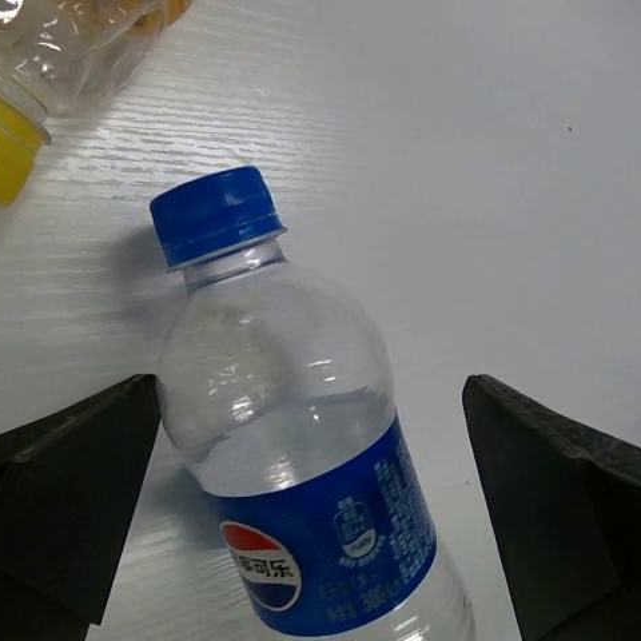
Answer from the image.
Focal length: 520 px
What's the lateral misalignment of the blue-capped bottle relative to the jaws?
left 0.7 cm
